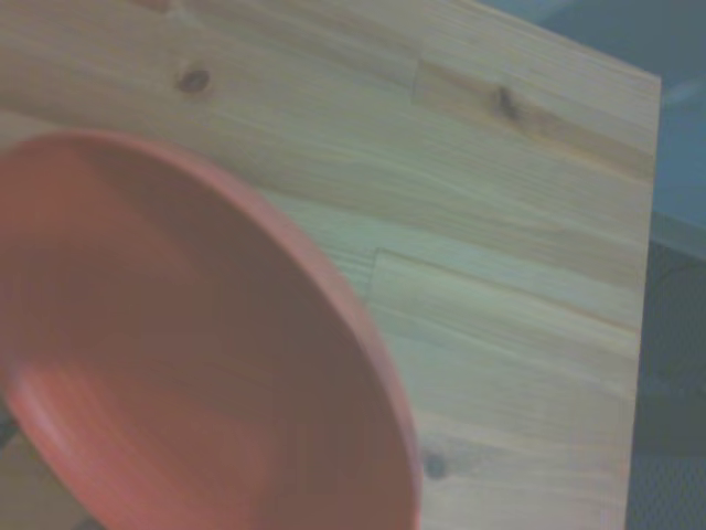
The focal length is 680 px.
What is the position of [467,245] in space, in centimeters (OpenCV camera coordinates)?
(6.9, -1.4, 40.5)

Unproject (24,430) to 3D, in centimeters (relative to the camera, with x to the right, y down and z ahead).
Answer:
(-14.3, 7.1, 30.0)

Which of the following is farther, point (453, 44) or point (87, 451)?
point (453, 44)

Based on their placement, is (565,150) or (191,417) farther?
(565,150)

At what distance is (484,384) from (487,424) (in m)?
0.022

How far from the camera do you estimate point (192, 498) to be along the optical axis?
30.2 centimetres

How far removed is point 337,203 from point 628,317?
19.9cm

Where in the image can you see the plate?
[166,366]

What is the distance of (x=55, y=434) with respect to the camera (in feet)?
0.994

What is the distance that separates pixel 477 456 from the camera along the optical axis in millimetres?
377

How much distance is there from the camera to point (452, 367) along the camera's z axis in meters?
0.385

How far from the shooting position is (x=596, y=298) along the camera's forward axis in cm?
42.4

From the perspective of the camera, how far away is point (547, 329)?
409 millimetres

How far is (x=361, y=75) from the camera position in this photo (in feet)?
1.340

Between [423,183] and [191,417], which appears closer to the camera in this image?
[191,417]

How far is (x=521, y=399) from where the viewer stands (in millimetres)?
393

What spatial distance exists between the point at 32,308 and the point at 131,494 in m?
0.094

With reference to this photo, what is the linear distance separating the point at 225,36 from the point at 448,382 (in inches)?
9.17
